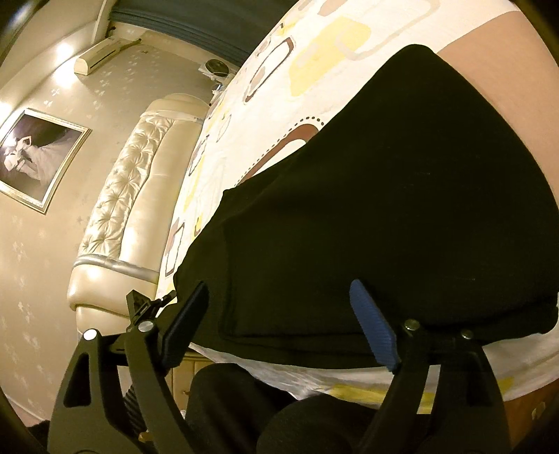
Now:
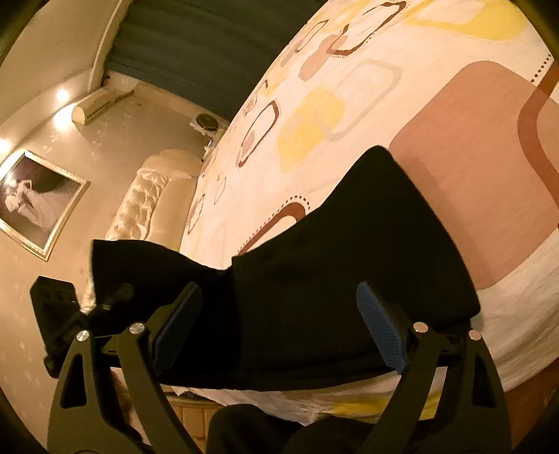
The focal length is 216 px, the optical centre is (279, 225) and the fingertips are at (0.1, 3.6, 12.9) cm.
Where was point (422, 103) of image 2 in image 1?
[468, 28]
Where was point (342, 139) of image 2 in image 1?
[367, 58]
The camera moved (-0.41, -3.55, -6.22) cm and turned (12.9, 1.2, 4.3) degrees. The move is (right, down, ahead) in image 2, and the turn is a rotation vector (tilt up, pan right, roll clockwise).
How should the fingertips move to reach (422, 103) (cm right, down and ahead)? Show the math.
Same point in image 1: (468, 28)
Lens distortion: too large to triangulate
Estimated depth ≈ 17.1 cm
Right of the camera ≈ 15.9 cm
Down from the camera ≈ -13.6 cm
From the fingertips = (right, down, depth) − fingertips = (15.9, -13.6, 17.1) − (0.1, 3.6, 12.9) = (15.8, -17.2, 4.2) cm
Between the fingers? no
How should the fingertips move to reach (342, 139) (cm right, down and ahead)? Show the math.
Same point in image 1: (367, 58)
Lens distortion: too large to triangulate
Estimated depth ≈ 28.2 cm
Right of the camera ≈ 9.0 cm
Down from the camera ≈ -12.3 cm
From the fingertips = (right, down, depth) − fingertips = (9.0, -12.3, 28.2) − (0.1, 3.6, 12.9) = (8.9, -15.9, 15.3) cm
Between the fingers? no
